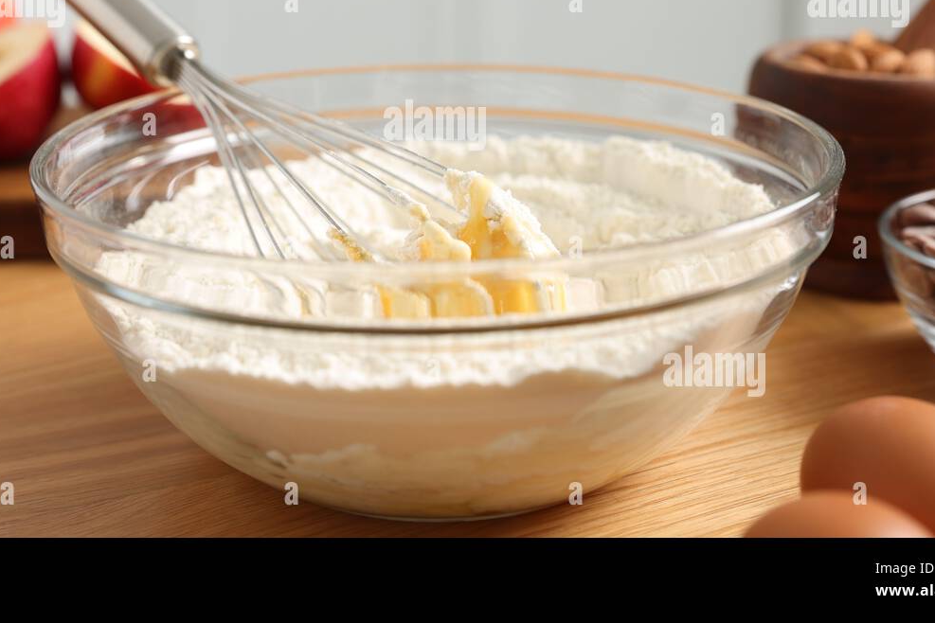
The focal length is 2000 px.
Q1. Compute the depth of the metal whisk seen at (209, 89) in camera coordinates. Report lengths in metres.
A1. Looks like 0.599 metres.

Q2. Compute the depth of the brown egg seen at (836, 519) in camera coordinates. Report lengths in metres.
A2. Looks like 0.483 metres.

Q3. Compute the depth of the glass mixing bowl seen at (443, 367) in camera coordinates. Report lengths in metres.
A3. Looks like 0.516 metres.

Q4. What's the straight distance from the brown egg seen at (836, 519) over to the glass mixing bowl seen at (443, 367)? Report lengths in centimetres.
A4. About 10.6 centimetres apart.

